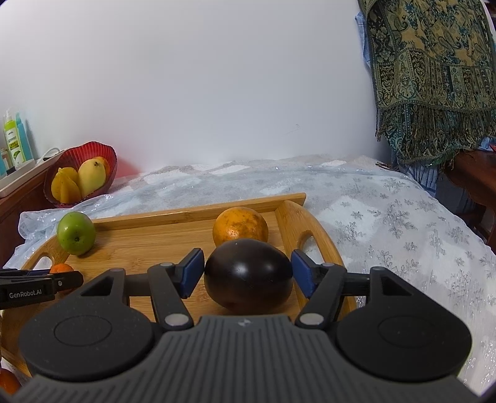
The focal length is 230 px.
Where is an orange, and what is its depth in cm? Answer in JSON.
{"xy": [235, 223], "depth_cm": 20.7}
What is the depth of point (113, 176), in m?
0.49
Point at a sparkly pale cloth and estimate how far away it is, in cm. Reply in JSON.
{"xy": [379, 219], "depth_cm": 26.9}
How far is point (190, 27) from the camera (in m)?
0.45
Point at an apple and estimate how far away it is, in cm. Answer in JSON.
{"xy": [76, 232], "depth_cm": 23.4}
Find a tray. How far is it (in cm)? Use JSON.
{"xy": [135, 242], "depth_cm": 27.0}
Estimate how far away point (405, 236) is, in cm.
23.2
